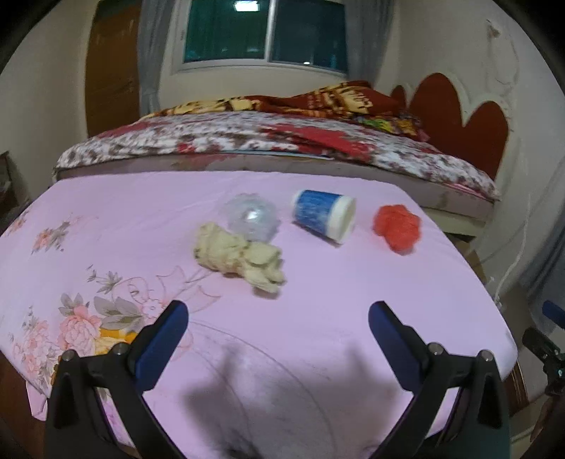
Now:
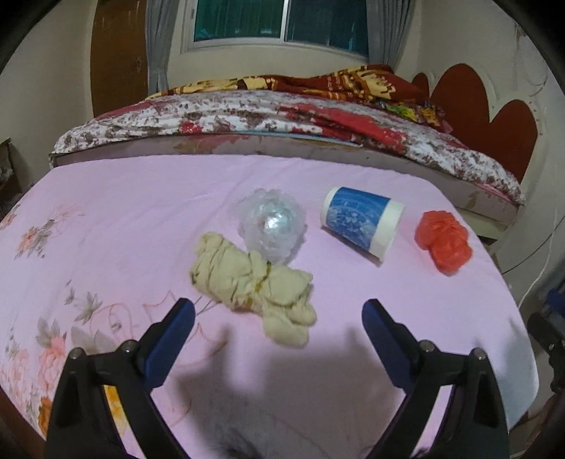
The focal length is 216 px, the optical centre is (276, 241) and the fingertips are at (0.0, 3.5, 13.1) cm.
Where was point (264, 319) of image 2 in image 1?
[246, 277]
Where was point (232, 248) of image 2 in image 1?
[223, 231]
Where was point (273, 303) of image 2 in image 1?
[252, 264]
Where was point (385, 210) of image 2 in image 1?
[337, 202]
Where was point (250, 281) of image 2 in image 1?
[236, 250]
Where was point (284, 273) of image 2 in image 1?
[260, 245]
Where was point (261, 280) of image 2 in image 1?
[243, 248]
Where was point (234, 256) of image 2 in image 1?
[225, 236]
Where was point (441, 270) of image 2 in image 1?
[394, 250]
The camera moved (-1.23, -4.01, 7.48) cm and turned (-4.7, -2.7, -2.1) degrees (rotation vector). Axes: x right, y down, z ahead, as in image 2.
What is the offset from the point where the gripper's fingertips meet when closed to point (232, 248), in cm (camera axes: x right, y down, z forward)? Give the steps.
Match in image 1: (223, 231)
Lens distortion: small
With the camera's turn undone = (223, 231) rotated by (4.7, 2.7, 2.1) degrees = (234, 212)
Disparity in y = 212 - 248 = -36 px
Pixels from centre = 212 - 241 = -29 px
Depth = (focal length * move down - pixels from centre * move ahead) / disparity = (216 * (-4.01) - (-29) * 7.48) / (-36) = (-866.16 - (-216.92)) / (-36) = -649.24 / (-36) = 18.0 cm
Right of the camera = (x - centre x) * depth / focal length = (232 - 276) * 18.0 / 216 = -3.7 cm
Down from the camera = (y - centre y) * depth / focal length = (248 - 241) * 18.0 / 216 = 0.6 cm
Offset = (right, down, depth) - fingertips = (-3.7, 0.6, 18.0) - (0.0, 3.5, 13.1) = (-3.7, -2.9, 4.9) cm
If I closed now, would that point be between the fingertips? no
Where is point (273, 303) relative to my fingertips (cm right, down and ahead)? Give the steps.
Match in image 1: (252, 264)
Lens distortion: small
With the camera's turn undone = (252, 264) rotated by (4.7, 2.7, 2.1) degrees = (262, 245)
Disparity in y = 245 - 303 = -58 px
Pixels from centre = 245 - 241 = 4 px
Depth = (focal length * move down - pixels from centre * move ahead) / disparity = (216 * (-4.01) - 4 * 7.48) / (-58) = (-866.16 - 29.92) / (-58) = -896.08 / (-58) = 15.4 cm
Right of the camera: about -0.2 cm
Down from the camera: about 4.6 cm
Offset = (right, down, depth) - fingertips = (-0.2, 4.6, 15.4) - (0.0, 3.5, 13.1) = (-0.2, 1.1, 2.3) cm
If I closed now, would that point be between the fingertips? no
